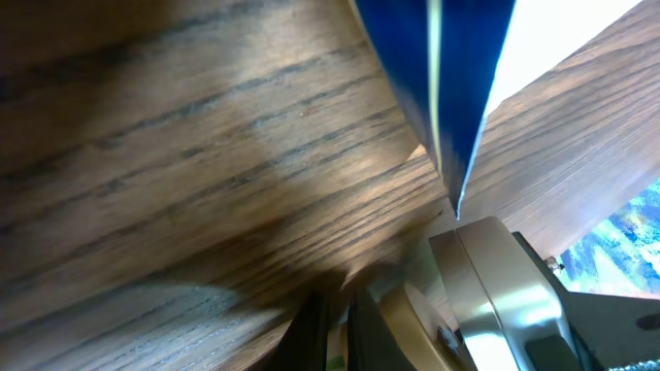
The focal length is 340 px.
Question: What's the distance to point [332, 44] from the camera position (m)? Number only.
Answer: 0.045

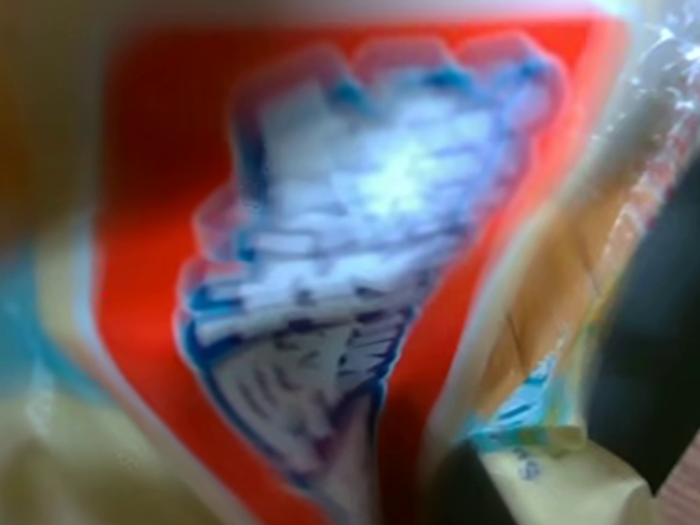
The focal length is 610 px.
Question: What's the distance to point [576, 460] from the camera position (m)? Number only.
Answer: 0.127

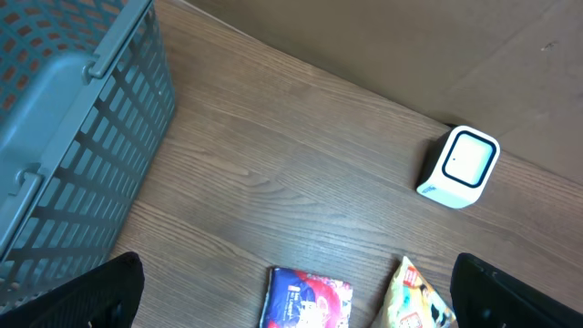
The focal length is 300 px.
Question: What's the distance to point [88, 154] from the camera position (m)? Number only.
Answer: 0.295

